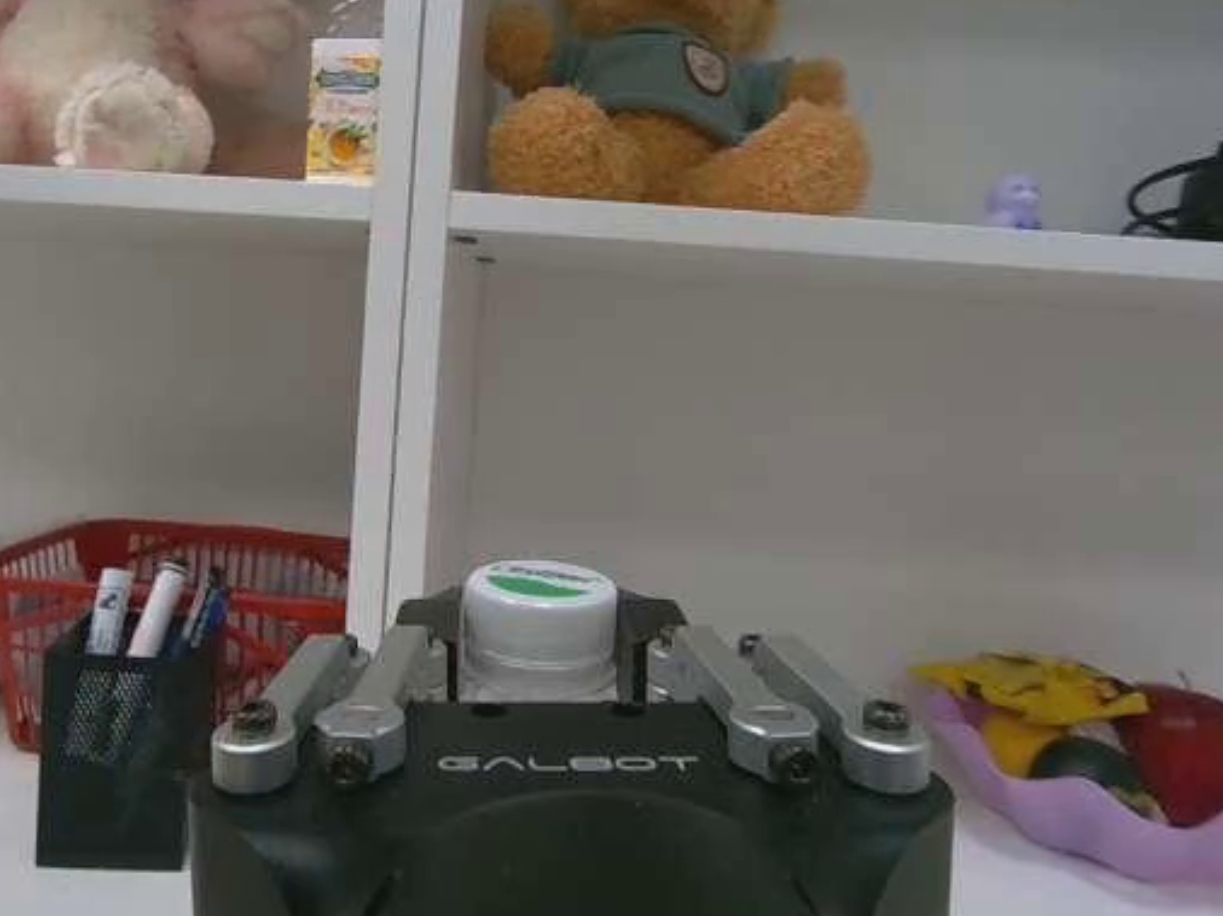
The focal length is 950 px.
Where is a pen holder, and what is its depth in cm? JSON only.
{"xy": [126, 721], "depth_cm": 46.2}
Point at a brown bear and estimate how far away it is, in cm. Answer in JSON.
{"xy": [648, 107], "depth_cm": 55.2}
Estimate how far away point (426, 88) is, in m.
0.458
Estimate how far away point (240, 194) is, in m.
0.466
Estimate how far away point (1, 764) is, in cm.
56.0
